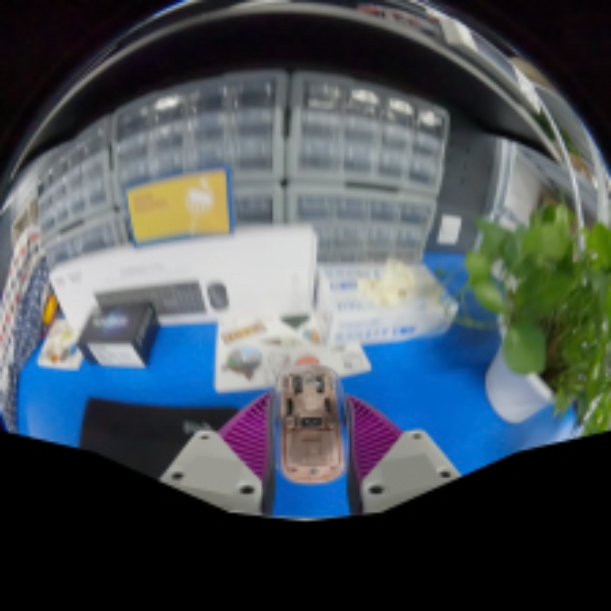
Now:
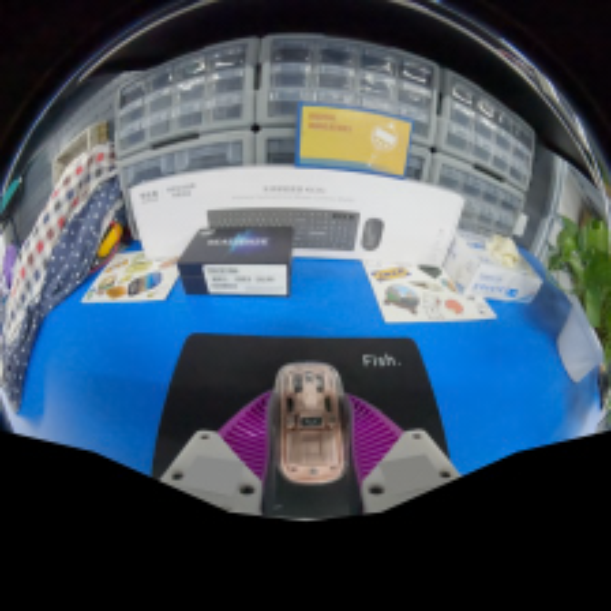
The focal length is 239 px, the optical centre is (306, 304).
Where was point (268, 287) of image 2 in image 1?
[130, 361]
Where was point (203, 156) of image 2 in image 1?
[89, 240]
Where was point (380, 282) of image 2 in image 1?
[227, 344]
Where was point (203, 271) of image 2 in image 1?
[90, 348]
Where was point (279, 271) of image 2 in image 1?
[129, 349]
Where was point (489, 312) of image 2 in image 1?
[363, 362]
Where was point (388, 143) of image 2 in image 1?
[205, 203]
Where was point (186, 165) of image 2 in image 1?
[81, 248]
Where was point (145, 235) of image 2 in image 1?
[66, 310]
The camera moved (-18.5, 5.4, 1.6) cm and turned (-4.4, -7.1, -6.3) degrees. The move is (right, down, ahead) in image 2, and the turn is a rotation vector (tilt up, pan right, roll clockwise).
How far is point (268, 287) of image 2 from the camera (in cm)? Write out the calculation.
In image 1: (130, 361)
Lens distortion: too large to triangulate
Estimated depth ≈ 29.1 cm
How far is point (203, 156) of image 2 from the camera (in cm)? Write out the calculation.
In image 1: (89, 240)
Lens distortion: too large to triangulate
Estimated depth ≈ 30.6 cm
